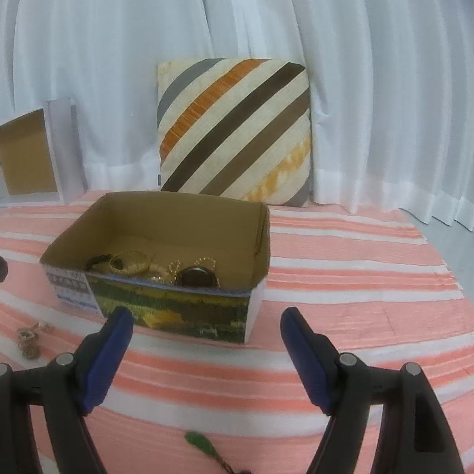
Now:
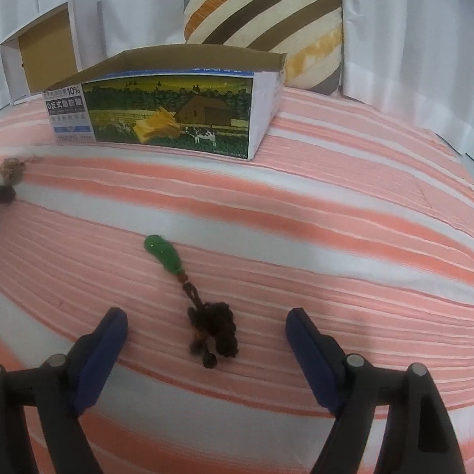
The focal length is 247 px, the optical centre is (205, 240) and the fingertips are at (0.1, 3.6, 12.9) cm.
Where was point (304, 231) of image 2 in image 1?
[302, 406]
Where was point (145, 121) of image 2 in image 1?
[153, 315]
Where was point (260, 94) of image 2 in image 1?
[254, 302]
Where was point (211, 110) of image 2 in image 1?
[213, 315]
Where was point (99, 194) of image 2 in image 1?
[131, 389]
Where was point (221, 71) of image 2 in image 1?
[222, 289]
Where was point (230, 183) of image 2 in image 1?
[237, 373]
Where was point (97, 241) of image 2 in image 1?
[146, 436]
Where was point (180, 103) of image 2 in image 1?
[185, 309]
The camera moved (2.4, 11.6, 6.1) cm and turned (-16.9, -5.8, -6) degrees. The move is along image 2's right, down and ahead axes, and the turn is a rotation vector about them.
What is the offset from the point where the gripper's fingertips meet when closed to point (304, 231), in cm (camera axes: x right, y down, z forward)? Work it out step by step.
Match in image 1: (302, 406)
Lens distortion: too large to triangulate
Estimated depth: about 15.8 cm
Right of the camera: about 6.7 cm
Down from the camera: about -0.6 cm
From the fingertips = (right, down, depth) - fingertips = (6.7, -0.6, 15.8) - (0.1, 3.6, 12.9) = (6.6, -4.2, 2.9) cm
Would closing now pinch that exact spot? no
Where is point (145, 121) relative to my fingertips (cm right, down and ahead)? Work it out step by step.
Match in image 1: (153, 315)
Lens distortion: too large to triangulate
Estimated depth: about 21.7 cm
Right of the camera: about -5.9 cm
Down from the camera: about -11.7 cm
From the fingertips = (right, down, depth) - fingertips = (-5.9, -11.7, 21.7) - (0.1, 3.6, 12.9) = (-6.0, -15.3, 8.8) cm
Would closing now pinch that exact spot? no
